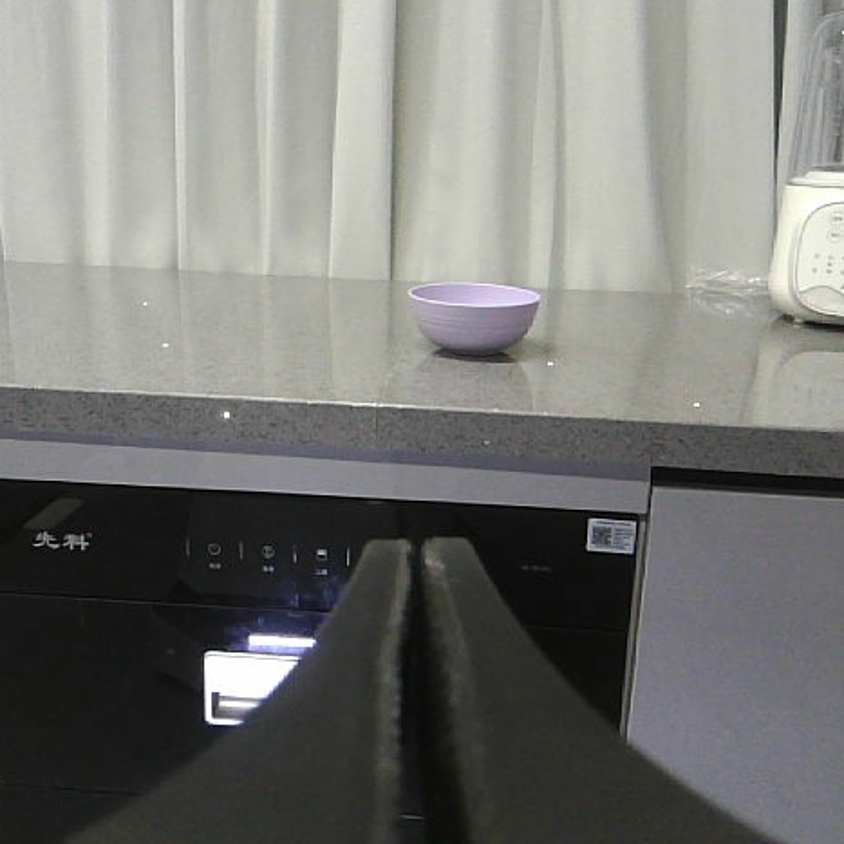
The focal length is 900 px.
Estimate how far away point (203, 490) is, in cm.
77.5
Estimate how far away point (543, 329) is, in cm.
103.2
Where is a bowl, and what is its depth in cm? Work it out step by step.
Location: (467, 318)
Opposite edges: (416, 318), (534, 318)
Size in pixels = 534 - 416 = 118 px
True size ≈ 11.4 cm
Distance from the camera = focal length * true size / size in pixels = 900 * 11.4 / 118 = 86.9 cm
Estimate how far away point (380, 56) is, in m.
1.250
